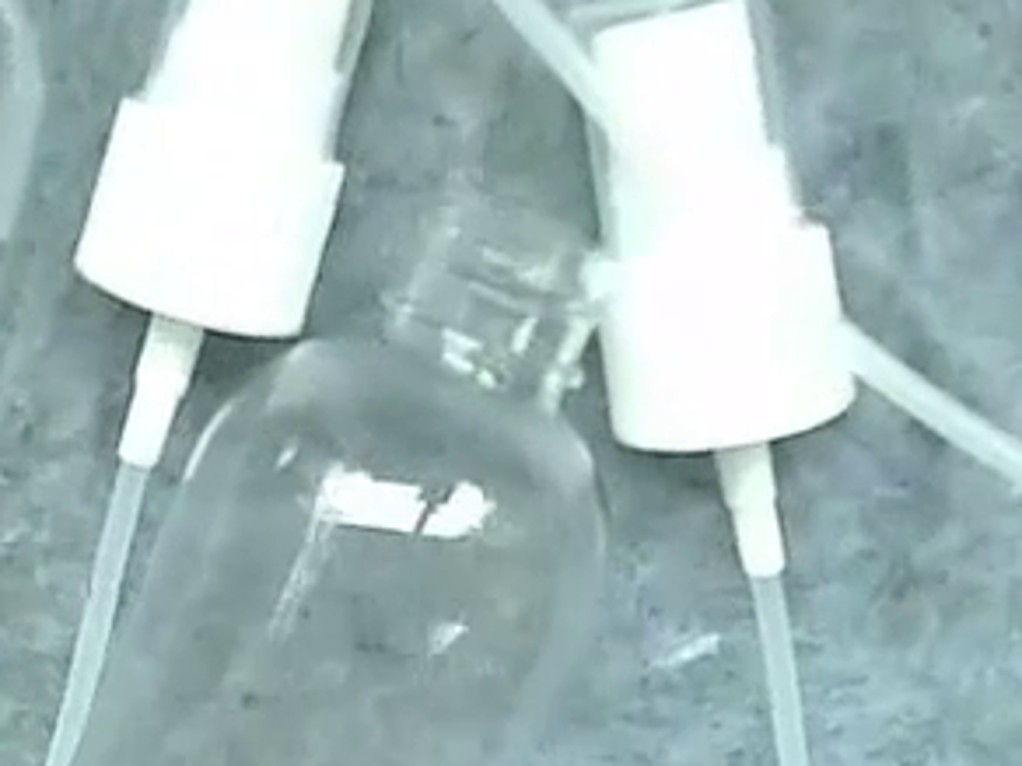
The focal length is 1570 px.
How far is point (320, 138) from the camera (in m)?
0.147
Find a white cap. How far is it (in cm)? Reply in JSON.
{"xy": [722, 323], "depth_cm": 14.3}
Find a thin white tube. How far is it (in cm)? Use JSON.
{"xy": [925, 400], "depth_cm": 16.2}
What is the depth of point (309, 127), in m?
0.145
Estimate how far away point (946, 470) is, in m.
0.165
